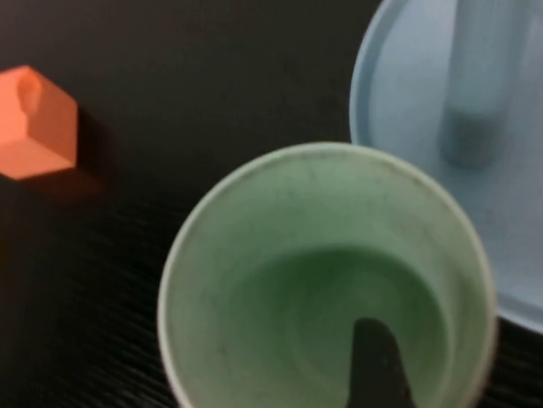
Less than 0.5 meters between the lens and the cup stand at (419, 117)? yes
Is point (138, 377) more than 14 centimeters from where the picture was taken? yes
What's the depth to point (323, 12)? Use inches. 11.4
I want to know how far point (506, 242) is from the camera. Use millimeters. 228
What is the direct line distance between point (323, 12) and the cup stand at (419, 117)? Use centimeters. 8.5
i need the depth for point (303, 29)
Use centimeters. 29.1
